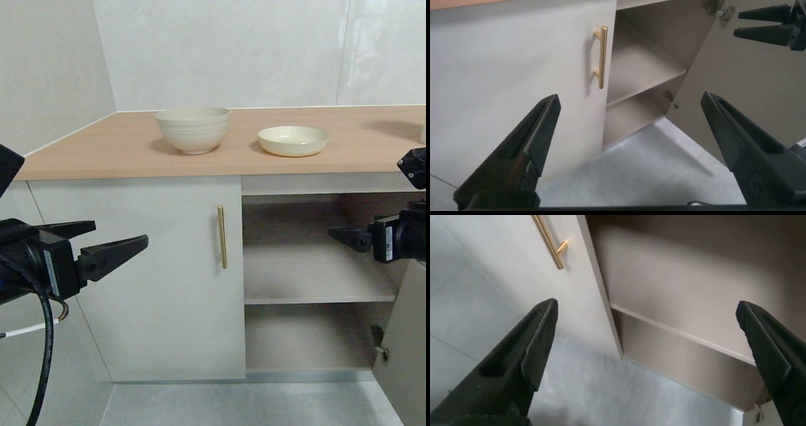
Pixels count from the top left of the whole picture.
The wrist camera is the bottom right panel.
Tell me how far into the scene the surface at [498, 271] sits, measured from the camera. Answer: 62.9 cm
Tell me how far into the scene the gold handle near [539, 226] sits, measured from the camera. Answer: 32.1 cm
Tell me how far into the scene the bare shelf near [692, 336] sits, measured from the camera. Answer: 47.5 cm
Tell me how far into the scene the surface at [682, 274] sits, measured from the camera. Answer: 53.2 cm
